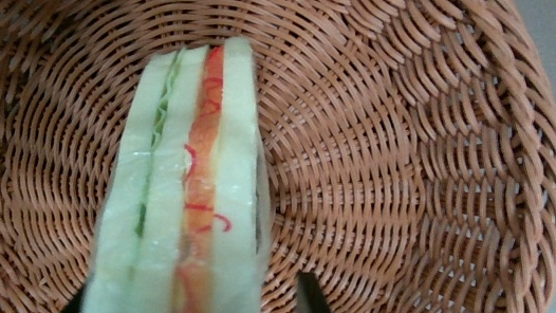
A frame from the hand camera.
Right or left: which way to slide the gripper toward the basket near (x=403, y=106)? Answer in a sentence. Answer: With respect to the fingers, the basket near (x=403, y=106) is located on the right.
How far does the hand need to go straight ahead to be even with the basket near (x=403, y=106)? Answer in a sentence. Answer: The gripper's remaining advance to be level with the basket near (x=403, y=106) is 0.039 m.
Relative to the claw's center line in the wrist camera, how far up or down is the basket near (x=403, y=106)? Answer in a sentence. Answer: To bring the jaws onto the basket near (x=403, y=106) vertically in the wrist view, the gripper should travel 0.069 m up.
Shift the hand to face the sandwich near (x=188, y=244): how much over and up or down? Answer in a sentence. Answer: The sideways and vertical offset from the gripper's axis to the sandwich near (x=188, y=244) is 0.003 m to the left and 0.032 m up.
